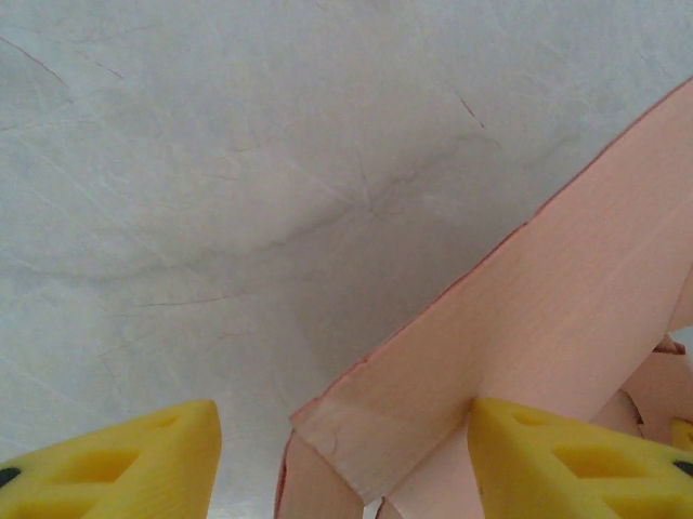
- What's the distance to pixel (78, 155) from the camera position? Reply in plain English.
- The depth of pixel (78, 155) is 144 millimeters.
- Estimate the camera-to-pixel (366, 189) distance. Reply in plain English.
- The estimated depth of pixel (366, 189) from the camera is 180 millimeters.
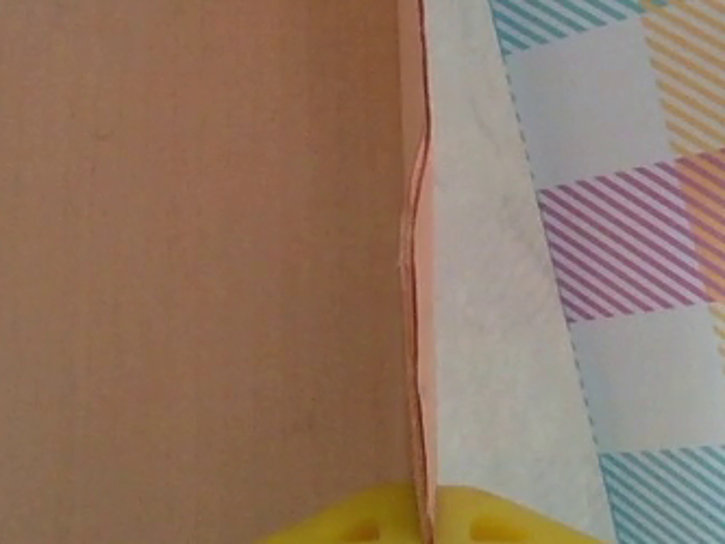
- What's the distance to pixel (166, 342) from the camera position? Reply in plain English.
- The depth of pixel (166, 342) is 137 millimeters.
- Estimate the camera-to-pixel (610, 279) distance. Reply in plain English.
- The estimated depth of pixel (610, 279) from the camera is 524 millimeters.
